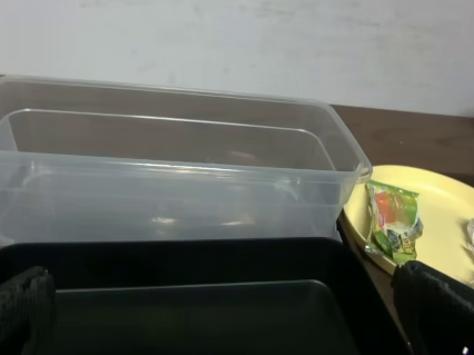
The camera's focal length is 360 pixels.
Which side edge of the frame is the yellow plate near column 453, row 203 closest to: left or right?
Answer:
Right
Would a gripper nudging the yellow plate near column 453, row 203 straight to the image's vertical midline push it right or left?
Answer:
Left
